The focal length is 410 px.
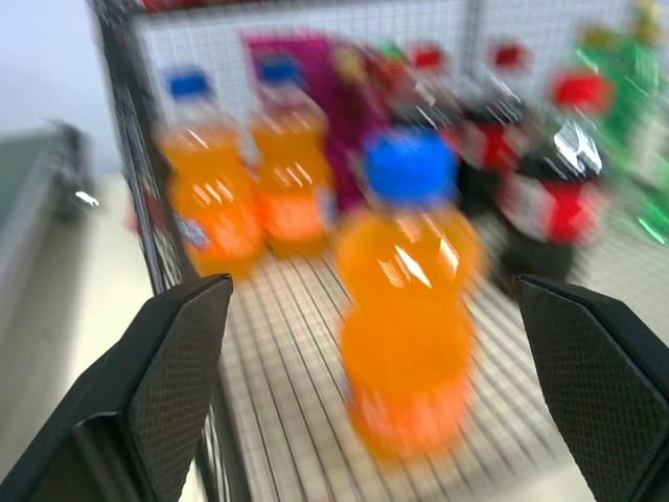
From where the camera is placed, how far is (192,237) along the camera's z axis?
320mm

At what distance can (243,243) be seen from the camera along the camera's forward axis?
328 mm

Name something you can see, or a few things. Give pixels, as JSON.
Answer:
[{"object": "bottle", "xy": [408, 314]}]

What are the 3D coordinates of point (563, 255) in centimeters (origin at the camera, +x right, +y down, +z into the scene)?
(16.0, 0.2, 28.5)

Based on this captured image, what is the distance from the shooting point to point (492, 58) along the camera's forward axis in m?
0.336

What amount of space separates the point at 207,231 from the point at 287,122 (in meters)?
0.102

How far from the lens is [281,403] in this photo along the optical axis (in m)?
0.250

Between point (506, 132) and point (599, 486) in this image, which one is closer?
point (599, 486)

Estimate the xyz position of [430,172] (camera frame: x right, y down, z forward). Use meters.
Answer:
(0.032, -0.027, 0.140)

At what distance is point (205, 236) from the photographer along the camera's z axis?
318 mm

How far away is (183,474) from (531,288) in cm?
8.2

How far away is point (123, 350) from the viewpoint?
0.214 ft

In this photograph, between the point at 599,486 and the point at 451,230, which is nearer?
the point at 599,486

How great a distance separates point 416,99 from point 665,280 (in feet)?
0.803

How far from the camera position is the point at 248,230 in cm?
32.7

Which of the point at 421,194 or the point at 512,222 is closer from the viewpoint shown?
the point at 421,194

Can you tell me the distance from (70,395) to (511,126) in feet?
1.212

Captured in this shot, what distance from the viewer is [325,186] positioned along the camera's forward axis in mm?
338
